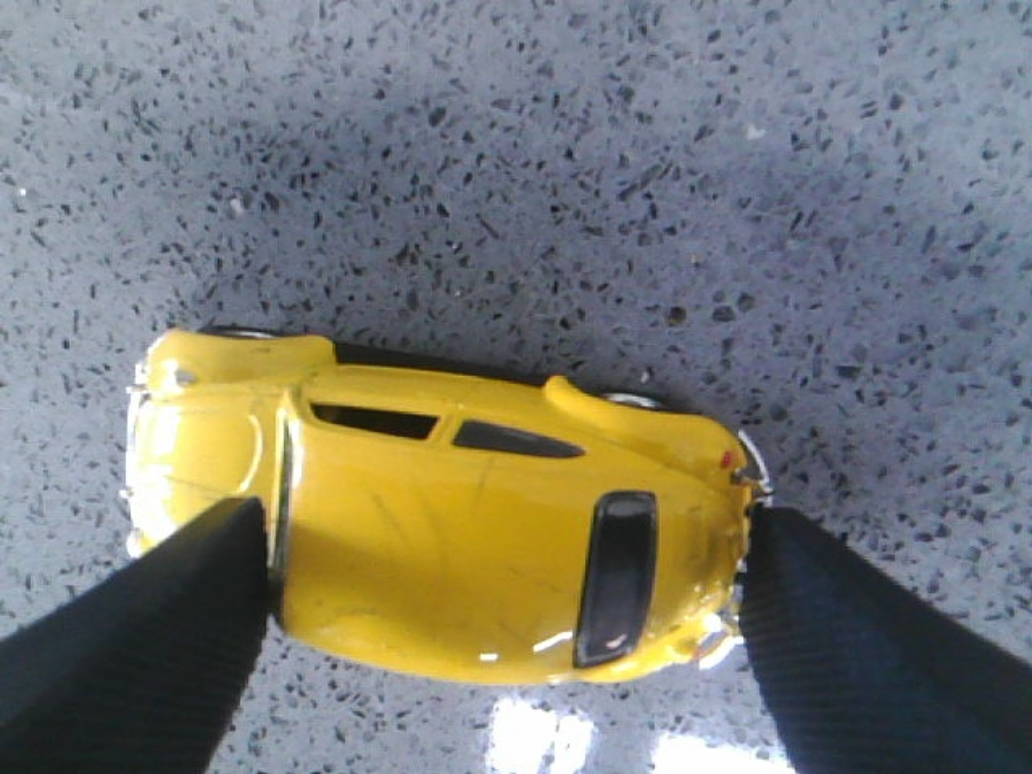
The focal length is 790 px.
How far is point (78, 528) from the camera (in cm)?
16.3
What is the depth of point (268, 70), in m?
0.145
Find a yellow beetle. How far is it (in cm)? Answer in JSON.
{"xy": [474, 524], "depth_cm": 10.4}
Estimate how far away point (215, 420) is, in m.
0.114
